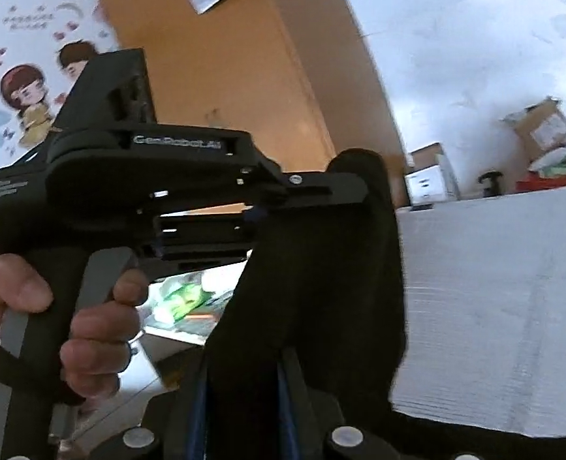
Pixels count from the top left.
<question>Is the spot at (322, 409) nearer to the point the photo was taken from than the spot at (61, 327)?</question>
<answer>Yes.</answer>
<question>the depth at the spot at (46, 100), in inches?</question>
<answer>About 52in.</answer>
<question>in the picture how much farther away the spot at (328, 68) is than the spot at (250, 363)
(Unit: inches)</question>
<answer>About 45in.</answer>
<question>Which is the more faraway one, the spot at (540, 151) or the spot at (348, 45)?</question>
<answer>The spot at (348, 45).</answer>
